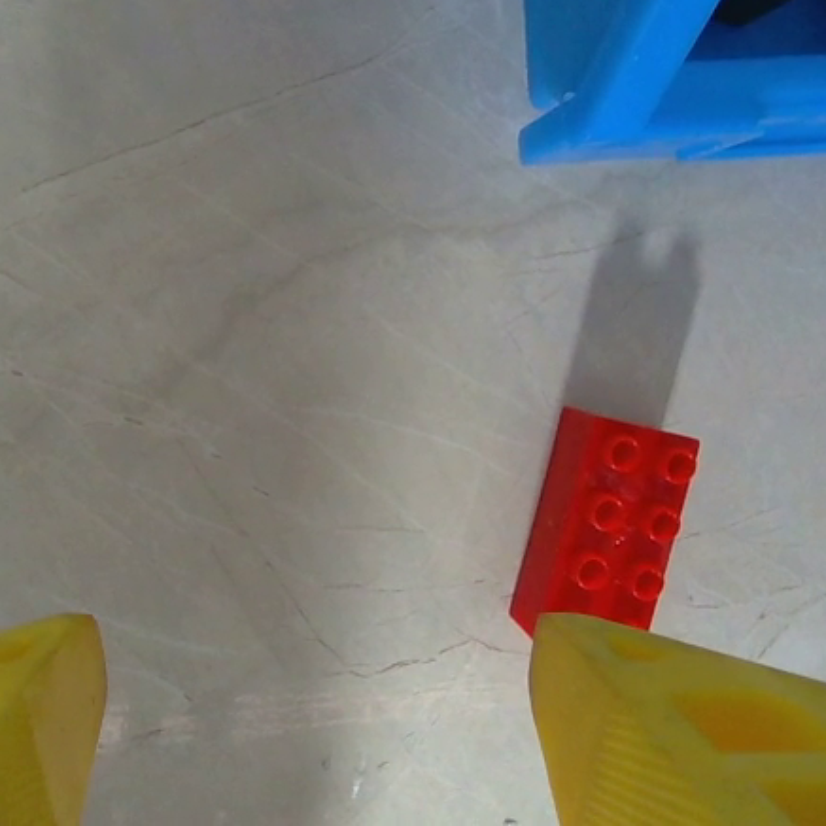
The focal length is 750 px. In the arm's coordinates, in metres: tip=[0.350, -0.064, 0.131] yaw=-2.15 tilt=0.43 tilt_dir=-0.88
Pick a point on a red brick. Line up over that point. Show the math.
Red brick: at (605, 524)
Going straight down, the gripper lands at: (259, 486)
Gap right in the picture ≈ 0.088 m
Gap up in the picture ≈ -0.008 m
Picture right, in the arm's axes = (cos(yaw), sin(yaw)) = (cos(-2.15), sin(-2.15)) = (-0.547, -0.837)
Picture up, in the arm's axes = (-sin(yaw), cos(yaw)) = (0.837, -0.547)
Move = gap right × picture right + gap up × picture up = 0.088 × (-0.547, -0.837) + (-0.008) × (0.837, -0.547) = (-0.055, -0.069) m
New position = tip + move = (0.350, -0.064) + (-0.055, -0.069) = (0.295, -0.133) m
Distance to move = √((-0.055)² + (-0.069)²) = 0.088 m
Lined up before the move (within 0.02 m)? 0.088 ≥ 0.02, so no
